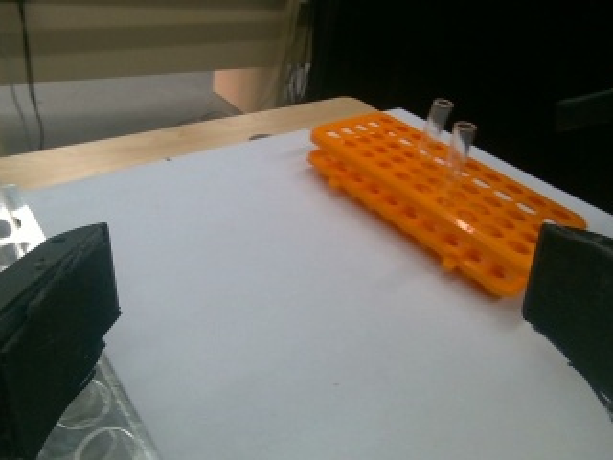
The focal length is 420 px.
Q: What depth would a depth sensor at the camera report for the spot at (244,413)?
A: Roughly 23.2 cm.
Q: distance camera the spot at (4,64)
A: Roughly 121.8 cm.
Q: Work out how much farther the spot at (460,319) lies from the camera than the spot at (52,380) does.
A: Roughly 26.1 cm.
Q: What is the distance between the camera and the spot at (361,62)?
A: Roughly 147.7 cm.
